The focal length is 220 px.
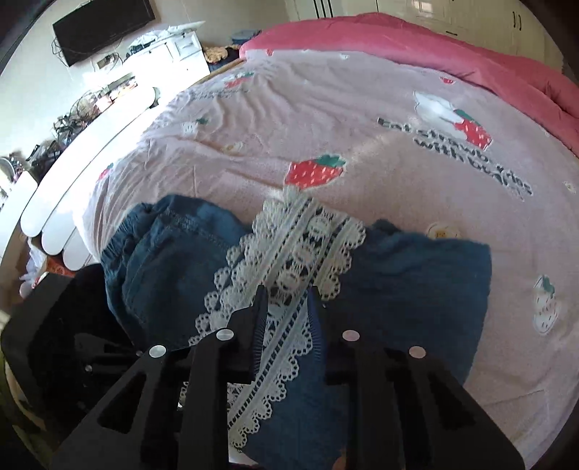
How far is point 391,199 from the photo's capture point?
200 millimetres

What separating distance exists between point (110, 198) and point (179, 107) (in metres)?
0.340

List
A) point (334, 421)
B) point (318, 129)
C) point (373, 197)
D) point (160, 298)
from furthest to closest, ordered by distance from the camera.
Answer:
point (318, 129) > point (373, 197) > point (160, 298) > point (334, 421)

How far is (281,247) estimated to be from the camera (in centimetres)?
15.3

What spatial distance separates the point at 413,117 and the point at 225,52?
1789mm

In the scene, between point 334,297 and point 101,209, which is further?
point 101,209

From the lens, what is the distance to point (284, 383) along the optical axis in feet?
0.408

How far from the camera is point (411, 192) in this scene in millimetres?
199

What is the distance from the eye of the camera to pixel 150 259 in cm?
17.2

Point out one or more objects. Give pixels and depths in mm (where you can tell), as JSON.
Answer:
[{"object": "pink strawberry-print bed sheet", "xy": [325, 119], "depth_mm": 296}, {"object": "denim", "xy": [409, 282], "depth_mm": 133}, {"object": "wall TV", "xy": [101, 25]}, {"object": "cluttered white dresser", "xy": [163, 50]}, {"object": "white scalloped footboard", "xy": [86, 152]}, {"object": "lace hem", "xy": [300, 246]}]

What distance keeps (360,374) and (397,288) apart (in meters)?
0.094

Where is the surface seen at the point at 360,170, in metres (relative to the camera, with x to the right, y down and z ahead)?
(0.081, -0.076, 0.229)

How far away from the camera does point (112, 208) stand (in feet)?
0.994

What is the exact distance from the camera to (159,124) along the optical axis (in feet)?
1.505

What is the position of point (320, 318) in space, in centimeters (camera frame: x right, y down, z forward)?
(1.4, 3.4, 8.9)

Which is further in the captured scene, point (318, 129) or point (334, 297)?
point (318, 129)

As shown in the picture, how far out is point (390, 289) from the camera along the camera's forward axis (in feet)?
0.449

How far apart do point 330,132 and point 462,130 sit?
21.7 centimetres
